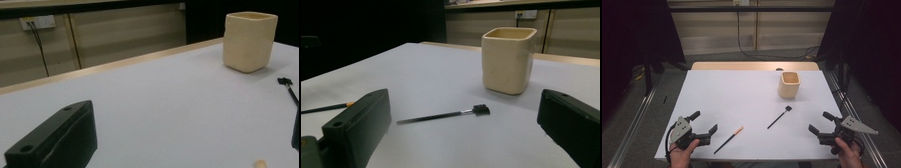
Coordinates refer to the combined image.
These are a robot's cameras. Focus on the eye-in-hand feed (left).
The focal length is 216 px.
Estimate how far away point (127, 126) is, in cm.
29.7
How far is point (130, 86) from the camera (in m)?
0.402
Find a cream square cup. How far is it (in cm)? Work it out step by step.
Location: (249, 40)
Endpoints: (223, 39), (272, 44)
Apparent size = √((272 - 223)² + (44 - 39)²) = 49 px
True size ≈ 9.8 cm
Distance from the camera = focal length · true size / apparent size = 216 · 9.8 / 49 = 43.2 cm
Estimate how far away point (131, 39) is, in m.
1.652
